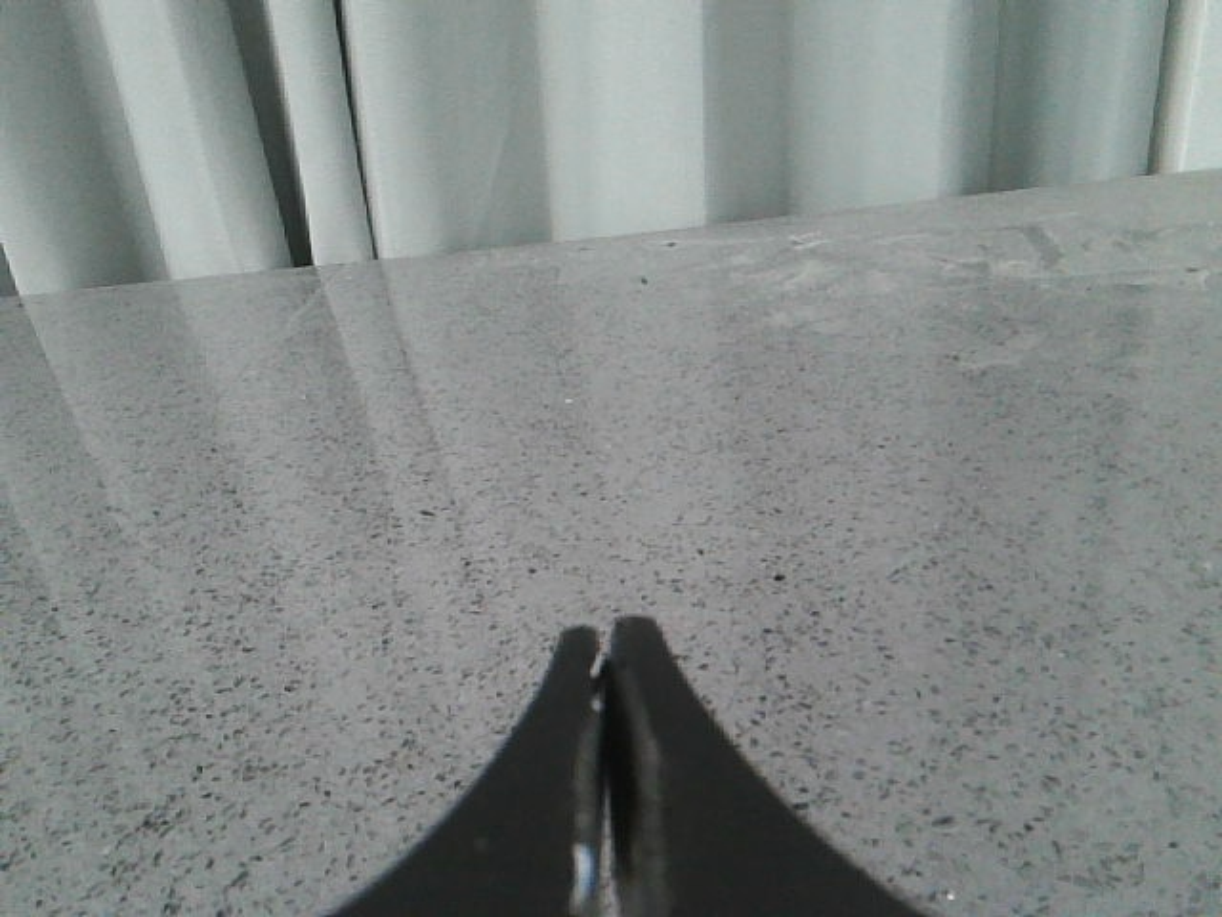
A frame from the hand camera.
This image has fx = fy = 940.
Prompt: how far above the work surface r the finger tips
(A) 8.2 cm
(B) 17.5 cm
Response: A

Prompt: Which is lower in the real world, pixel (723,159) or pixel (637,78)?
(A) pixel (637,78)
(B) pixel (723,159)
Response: B

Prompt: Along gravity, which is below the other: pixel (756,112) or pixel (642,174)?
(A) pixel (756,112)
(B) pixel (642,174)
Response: B

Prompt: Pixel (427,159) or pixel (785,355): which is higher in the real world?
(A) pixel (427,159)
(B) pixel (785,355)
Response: A

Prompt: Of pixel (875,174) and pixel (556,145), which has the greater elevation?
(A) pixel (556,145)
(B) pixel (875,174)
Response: A

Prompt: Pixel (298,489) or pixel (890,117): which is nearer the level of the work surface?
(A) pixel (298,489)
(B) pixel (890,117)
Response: A

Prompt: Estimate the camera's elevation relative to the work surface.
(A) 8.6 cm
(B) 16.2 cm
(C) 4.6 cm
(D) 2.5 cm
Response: B

